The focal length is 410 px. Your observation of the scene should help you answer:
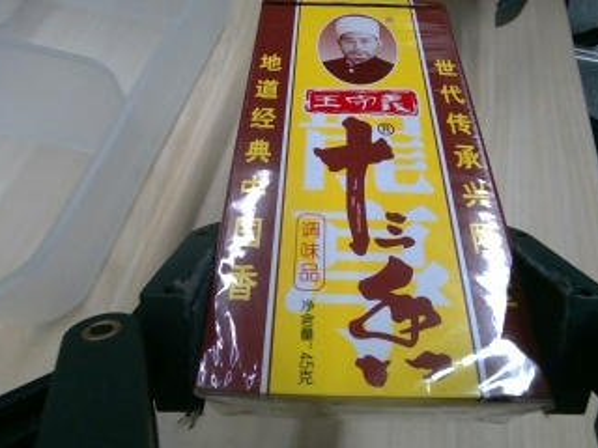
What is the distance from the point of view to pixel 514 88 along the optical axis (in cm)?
23.9

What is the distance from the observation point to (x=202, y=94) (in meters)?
0.225

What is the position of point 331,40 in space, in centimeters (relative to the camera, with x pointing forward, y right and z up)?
(11.5, 0.9, 5.3)

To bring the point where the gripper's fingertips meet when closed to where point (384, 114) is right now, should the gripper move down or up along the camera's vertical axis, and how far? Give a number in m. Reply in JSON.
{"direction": "up", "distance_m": 0.033}

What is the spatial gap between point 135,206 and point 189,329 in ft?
0.446

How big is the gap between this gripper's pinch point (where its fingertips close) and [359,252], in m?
0.034

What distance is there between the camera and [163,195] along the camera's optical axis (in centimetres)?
19.4

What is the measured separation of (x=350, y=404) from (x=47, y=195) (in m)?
0.180

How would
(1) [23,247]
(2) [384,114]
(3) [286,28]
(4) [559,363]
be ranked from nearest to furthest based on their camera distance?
1. (4) [559,363]
2. (2) [384,114]
3. (3) [286,28]
4. (1) [23,247]

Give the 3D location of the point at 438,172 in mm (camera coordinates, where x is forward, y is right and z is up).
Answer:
(87, 30, 11)

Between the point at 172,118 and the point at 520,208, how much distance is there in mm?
183

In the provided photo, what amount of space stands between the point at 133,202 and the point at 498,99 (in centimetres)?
20.9

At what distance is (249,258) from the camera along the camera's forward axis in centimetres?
7.9

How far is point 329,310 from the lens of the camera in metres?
0.073

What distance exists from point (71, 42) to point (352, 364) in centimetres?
25.7

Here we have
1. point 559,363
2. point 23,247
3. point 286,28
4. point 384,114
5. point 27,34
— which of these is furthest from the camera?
point 27,34

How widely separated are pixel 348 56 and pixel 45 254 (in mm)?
106

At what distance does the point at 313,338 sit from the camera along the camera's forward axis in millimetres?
71

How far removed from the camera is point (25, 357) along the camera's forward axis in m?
0.158

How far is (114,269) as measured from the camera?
0.578 ft

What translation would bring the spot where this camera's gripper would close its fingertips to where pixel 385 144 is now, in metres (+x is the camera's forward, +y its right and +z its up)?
(-0.021, 0.004, 0.025)

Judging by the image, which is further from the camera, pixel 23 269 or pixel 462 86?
pixel 23 269

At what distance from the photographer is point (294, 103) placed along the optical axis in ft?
0.323

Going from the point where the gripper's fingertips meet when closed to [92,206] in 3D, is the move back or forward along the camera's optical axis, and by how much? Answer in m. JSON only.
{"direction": "forward", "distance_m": 0.032}

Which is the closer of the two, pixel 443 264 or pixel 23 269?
pixel 443 264

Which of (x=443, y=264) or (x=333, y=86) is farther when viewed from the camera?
(x=333, y=86)

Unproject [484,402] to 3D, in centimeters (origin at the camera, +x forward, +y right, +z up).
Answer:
(6.5, 3.1, -2.9)
